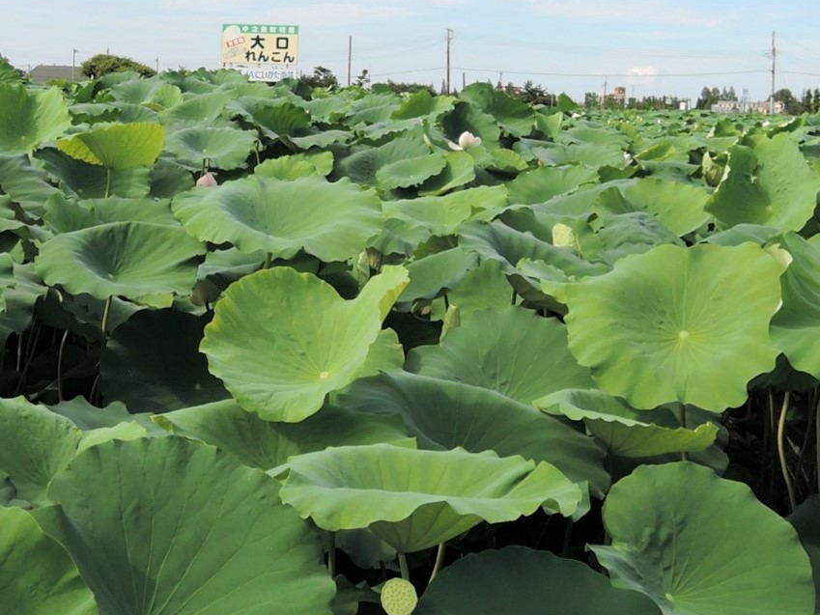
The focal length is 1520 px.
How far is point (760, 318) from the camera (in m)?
2.850
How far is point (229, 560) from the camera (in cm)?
228.6
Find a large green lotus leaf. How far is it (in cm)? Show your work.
Position in the image: (421, 491)
Endpoints: (284, 489), (583, 491)
Size in pixels = sqrt((583 - 284)^2 + (491 - 489)^2) = 299 px
Physical size ≈ 45.4 cm
Distance from the camera = focal length * physical size / size in pixels = 1520 * 45.4 / 299 = 230.8 cm
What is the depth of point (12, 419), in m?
2.576
